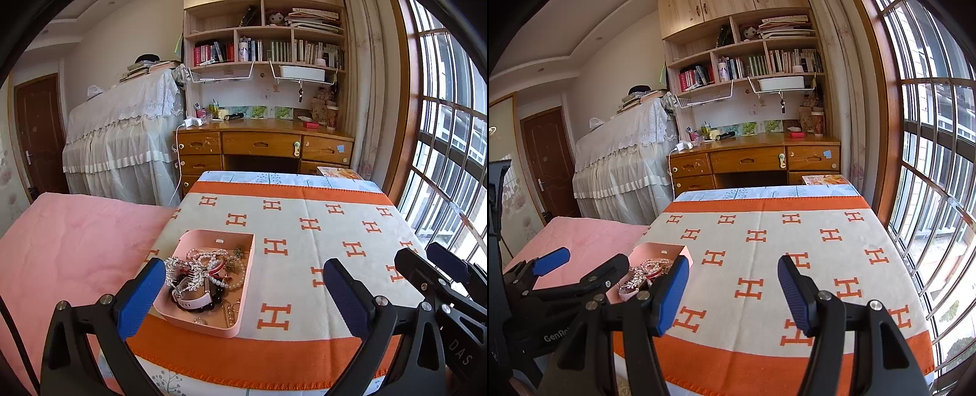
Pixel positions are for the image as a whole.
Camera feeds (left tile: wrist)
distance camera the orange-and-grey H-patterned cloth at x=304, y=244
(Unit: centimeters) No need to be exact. 37
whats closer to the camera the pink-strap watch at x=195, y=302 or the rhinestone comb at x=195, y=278 pink-strap watch
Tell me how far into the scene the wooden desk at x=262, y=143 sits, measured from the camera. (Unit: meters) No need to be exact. 1.09
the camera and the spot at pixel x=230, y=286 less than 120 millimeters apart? Nope
